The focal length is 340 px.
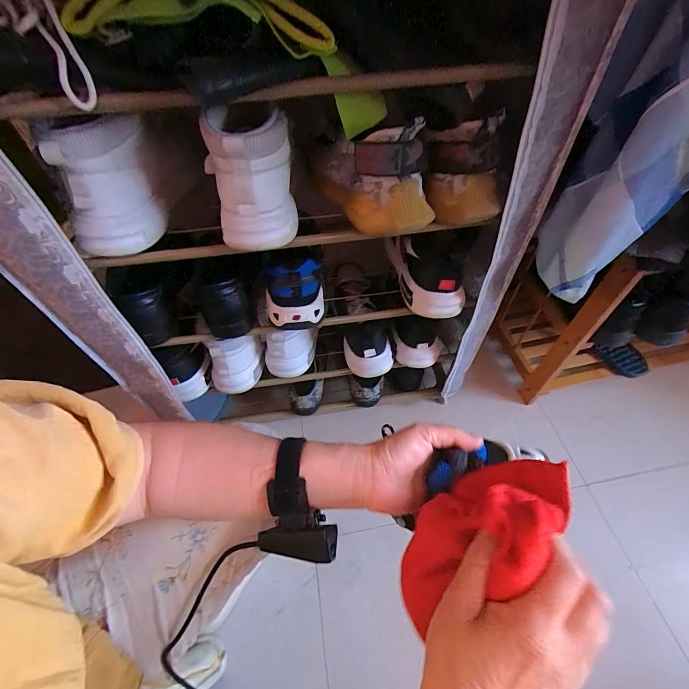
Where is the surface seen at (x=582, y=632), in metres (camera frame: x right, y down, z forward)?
(0.145, 0.175, 0.208)

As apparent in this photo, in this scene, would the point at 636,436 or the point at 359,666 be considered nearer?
the point at 359,666

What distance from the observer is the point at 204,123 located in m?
0.337

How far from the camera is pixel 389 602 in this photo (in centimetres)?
62.9

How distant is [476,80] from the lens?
0.336 m

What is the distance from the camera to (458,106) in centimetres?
37.2

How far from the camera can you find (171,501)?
296mm

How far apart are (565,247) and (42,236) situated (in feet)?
2.108

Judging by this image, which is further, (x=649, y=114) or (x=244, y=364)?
(x=244, y=364)

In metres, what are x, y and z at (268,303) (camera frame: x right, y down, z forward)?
(-0.117, -0.064, 0.528)

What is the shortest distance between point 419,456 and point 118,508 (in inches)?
9.51

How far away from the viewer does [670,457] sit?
2.541ft

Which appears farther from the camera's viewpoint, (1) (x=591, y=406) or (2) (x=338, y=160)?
(1) (x=591, y=406)

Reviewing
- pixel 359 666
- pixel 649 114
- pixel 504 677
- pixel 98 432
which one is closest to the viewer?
pixel 504 677

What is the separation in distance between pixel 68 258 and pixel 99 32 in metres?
0.224

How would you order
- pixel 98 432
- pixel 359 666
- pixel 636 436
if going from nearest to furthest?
pixel 98 432, pixel 359 666, pixel 636 436

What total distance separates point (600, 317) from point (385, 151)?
19.81 inches

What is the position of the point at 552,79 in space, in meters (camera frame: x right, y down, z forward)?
(0.195, -0.248, 0.320)

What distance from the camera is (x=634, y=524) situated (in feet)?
2.293

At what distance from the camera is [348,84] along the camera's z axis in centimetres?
31.9

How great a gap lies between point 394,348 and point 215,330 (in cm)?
34.2

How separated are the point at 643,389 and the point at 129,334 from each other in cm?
109.9

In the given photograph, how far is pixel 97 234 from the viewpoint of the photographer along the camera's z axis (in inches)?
15.76
